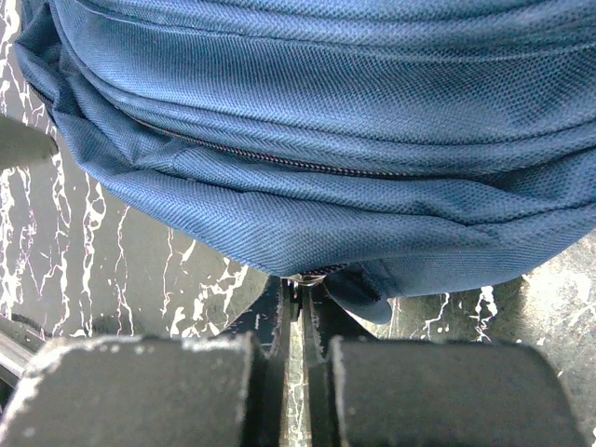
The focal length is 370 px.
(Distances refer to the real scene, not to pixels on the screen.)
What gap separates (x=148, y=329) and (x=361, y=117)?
233 mm

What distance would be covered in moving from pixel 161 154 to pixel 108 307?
0.687 feet

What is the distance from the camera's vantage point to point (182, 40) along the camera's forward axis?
0.384ft

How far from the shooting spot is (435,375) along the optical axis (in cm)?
3.4

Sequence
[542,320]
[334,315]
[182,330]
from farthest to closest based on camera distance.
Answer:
[182,330] → [542,320] → [334,315]

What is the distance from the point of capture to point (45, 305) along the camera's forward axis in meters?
0.33

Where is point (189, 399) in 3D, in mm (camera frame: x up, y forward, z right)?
(-16, 33, -10)

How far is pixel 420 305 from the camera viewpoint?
0.565 feet

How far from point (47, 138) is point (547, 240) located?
0.755ft

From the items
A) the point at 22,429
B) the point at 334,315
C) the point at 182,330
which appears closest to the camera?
the point at 22,429

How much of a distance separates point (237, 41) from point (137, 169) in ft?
0.19

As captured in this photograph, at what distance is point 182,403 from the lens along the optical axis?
0.03m

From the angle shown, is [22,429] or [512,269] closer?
[22,429]

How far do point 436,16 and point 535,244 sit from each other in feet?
0.23

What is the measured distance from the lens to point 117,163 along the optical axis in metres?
0.14

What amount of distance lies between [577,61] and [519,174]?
0.104 feet

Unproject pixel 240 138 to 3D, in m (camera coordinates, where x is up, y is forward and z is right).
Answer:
(0.028, 0.115, -0.019)

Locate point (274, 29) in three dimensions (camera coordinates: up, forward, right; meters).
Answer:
(0.056, 0.103, -0.008)

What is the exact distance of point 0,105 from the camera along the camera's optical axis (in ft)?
1.14

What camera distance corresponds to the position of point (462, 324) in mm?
164

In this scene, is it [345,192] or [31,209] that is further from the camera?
[31,209]

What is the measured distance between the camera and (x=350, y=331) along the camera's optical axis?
8.2 cm

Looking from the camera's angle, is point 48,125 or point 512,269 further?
point 48,125
